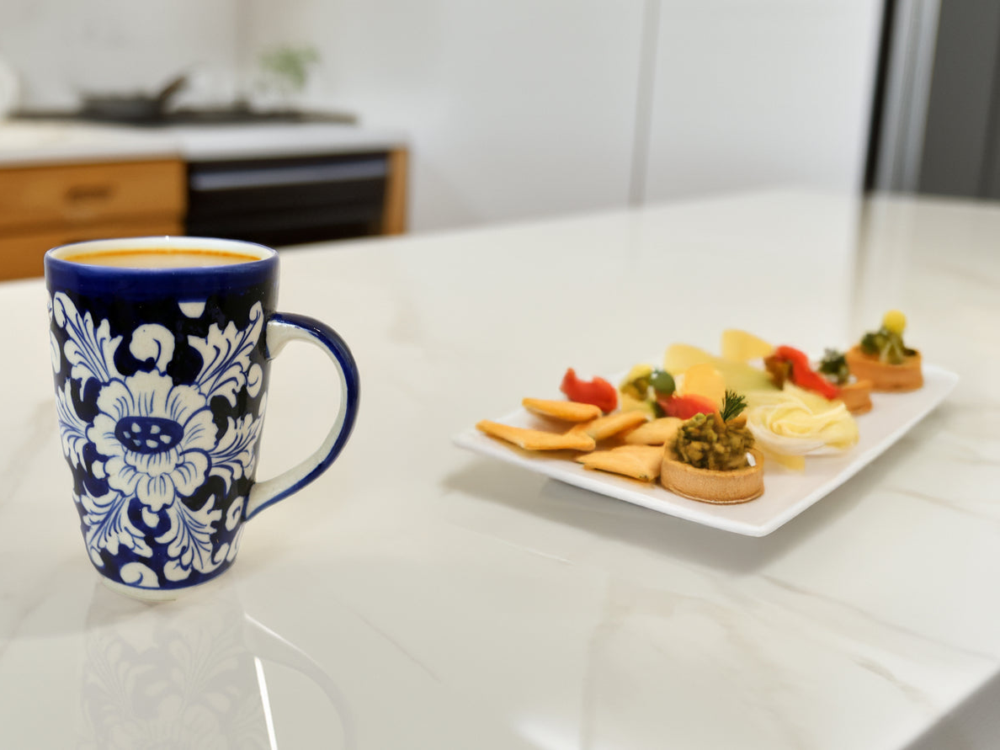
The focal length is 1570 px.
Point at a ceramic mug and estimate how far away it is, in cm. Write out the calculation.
Pixel: (174, 401)
Edges: (172, 237), (174, 596)
Apparent size = √((174 - 172)² + (596 - 237)²) = 359 px
Real size ≈ 12.2 cm
Depth = focal length · real size / apparent size = 1570 · 12.2 / 359 = 53.4 cm
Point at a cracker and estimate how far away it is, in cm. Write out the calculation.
Pixel: (536, 438)
Edges: (476, 428), (593, 446)
Apparent size = √((593 - 476)² + (446 - 428)²) = 118 px
Real size ≈ 4.7 cm
Depth = focal length · real size / apparent size = 1570 · 4.7 / 118 = 62.5 cm
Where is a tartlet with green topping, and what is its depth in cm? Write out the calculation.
Pixel: (714, 457)
Edges: (688, 498), (744, 400)
Apparent size = √((744 - 688)² + (498 - 400)²) = 113 px
Real size ≈ 4.3 cm
Depth = focal length · real size / apparent size = 1570 · 4.3 / 113 = 59.7 cm
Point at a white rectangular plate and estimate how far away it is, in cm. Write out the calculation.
Pixel: (775, 477)
Edges: (457, 444), (954, 386)
Apparent size = √((954 - 457)² + (444 - 386)²) = 500 px
Real size ≈ 20.0 cm
Depth = focal length · real size / apparent size = 1570 · 20.0 / 500 = 62.8 cm
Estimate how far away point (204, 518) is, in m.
0.547
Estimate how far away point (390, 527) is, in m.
0.619
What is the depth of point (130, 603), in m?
0.552
